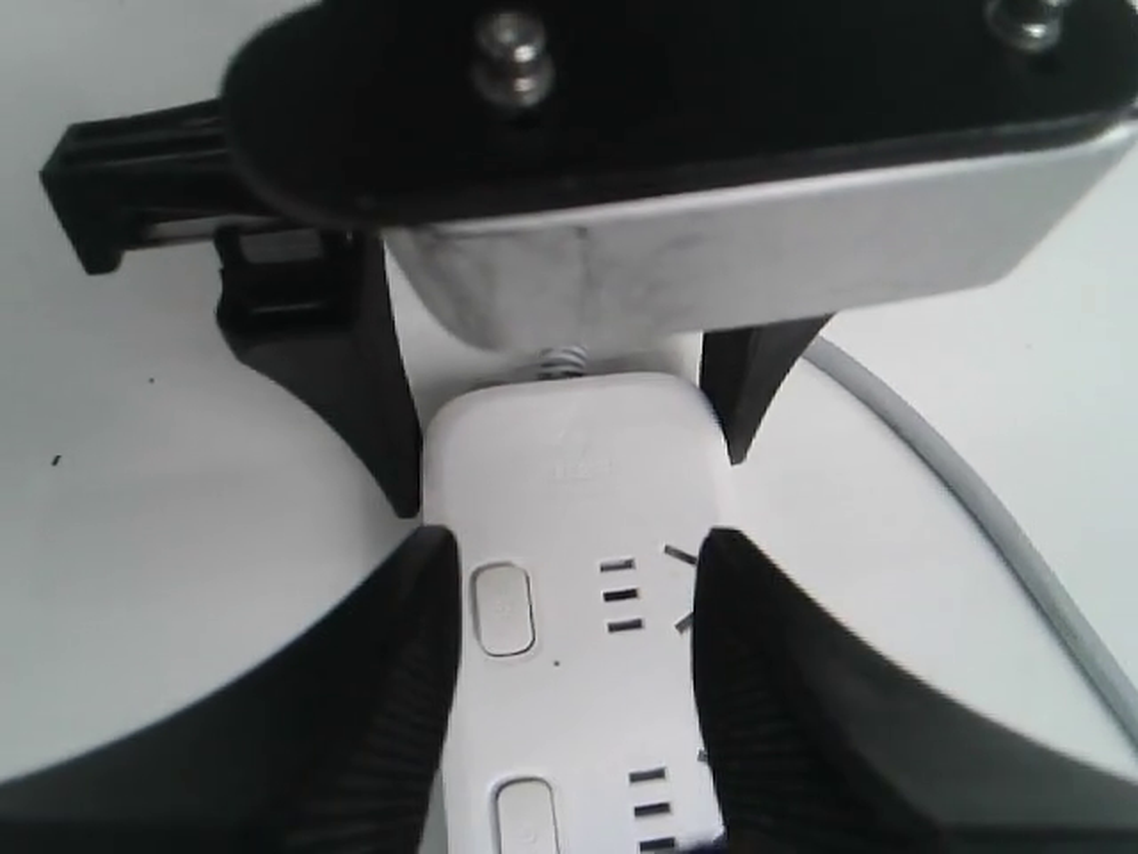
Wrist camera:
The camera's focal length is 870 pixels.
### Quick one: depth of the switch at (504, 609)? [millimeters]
The switch at (504, 609) sits about 186 millimeters away.

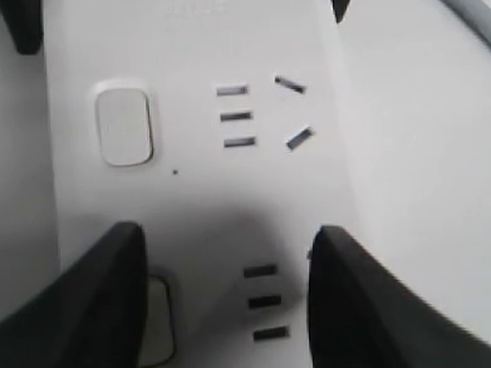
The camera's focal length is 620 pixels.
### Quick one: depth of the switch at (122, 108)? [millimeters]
The switch at (122, 108) sits about 136 millimeters away.

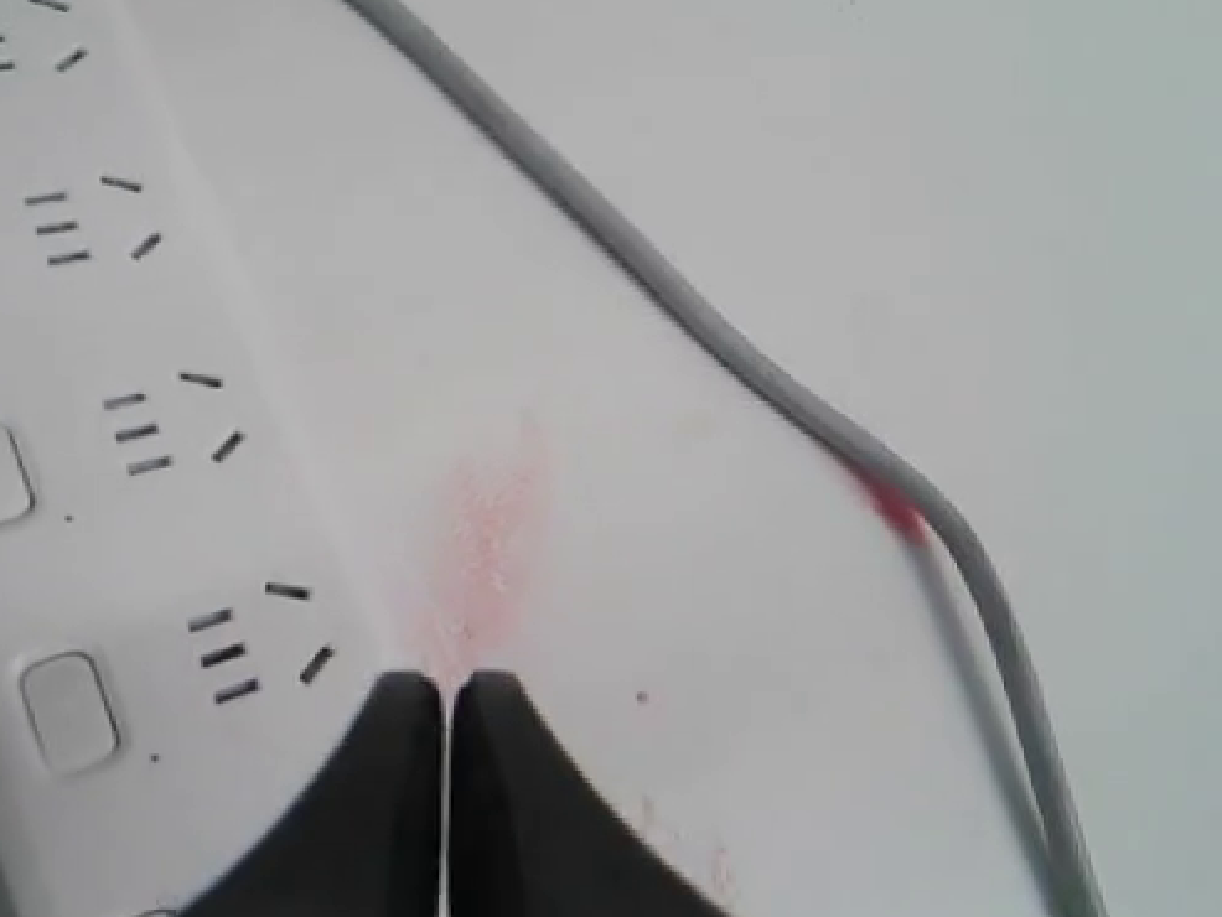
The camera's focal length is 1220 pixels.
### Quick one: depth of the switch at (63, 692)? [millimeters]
The switch at (63, 692) sits about 193 millimeters away.

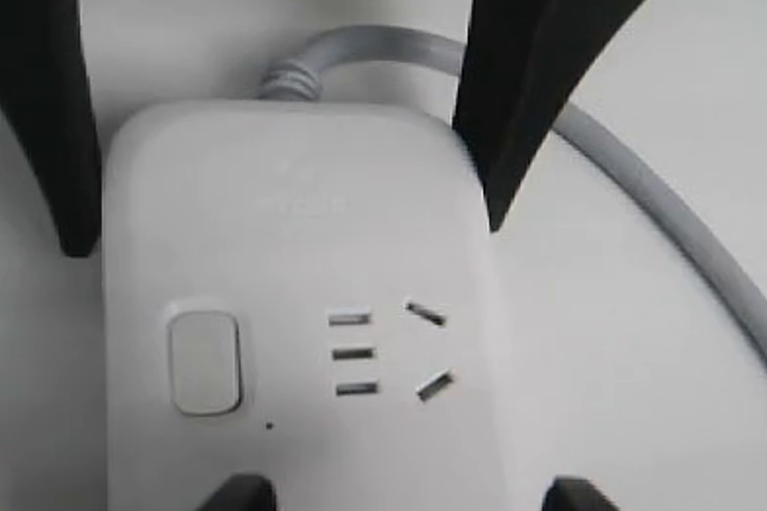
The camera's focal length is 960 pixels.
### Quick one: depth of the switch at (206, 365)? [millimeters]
The switch at (206, 365) sits about 159 millimeters away.

